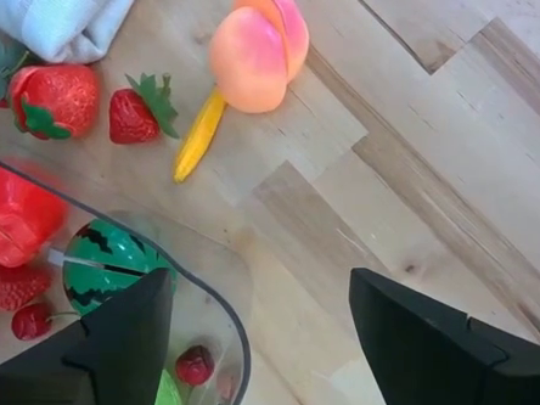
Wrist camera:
Input: Would a 93 mm advance of the TCP along its approach vector fall short of the small watermelon seen at (106,270)?
Output: no
Input: How far apart are the fingertips and the peach seen at (260,44)?
Output: 130 mm
Input: Sideways distance, fingertips to the small watermelon seen at (106,270)?
Output: 73 mm to the left
